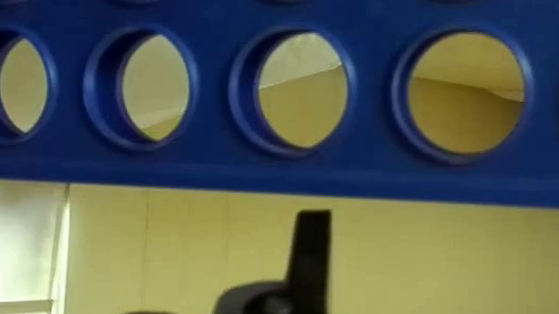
Q1. Give me the depth of the upright blue game board at pixel column 465, row 10. (Unit: centimetres) Number only.
A1. 14

Q2. i need the depth for pixel column 221, row 44
(Unit: centimetres) Number only.
A2. 16

Q3. is the camera less than 30 cm away from pixel column 468, row 17
A3. yes

Q4. depth of pixel column 90, row 144
(Unit: centimetres) Number only.
A4. 18

Q5. How much distance separates the camera from pixel column 513, row 173 (centimetres)? Number only.
A5. 14

Q6. Q: distance between pixel column 90, row 144 and pixel column 468, row 17 (centimetres)? Number only.
A6. 9

